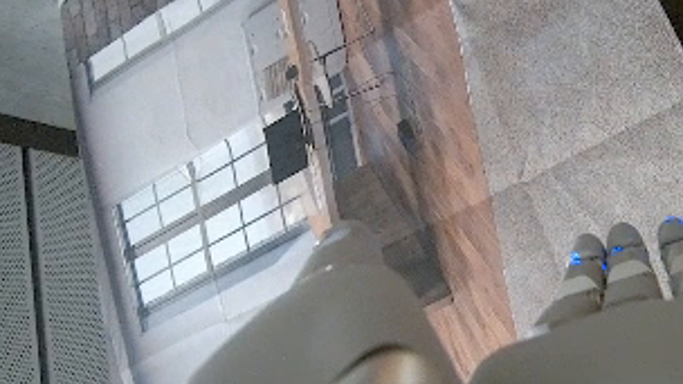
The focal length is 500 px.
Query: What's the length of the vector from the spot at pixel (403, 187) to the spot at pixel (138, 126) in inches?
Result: 17.5 inches
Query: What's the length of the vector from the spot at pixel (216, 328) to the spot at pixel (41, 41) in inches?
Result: 38.5 inches
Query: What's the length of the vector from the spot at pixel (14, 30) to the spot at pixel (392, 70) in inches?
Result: 42.0 inches
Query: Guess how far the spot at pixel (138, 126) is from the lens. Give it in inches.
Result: 33.0 inches
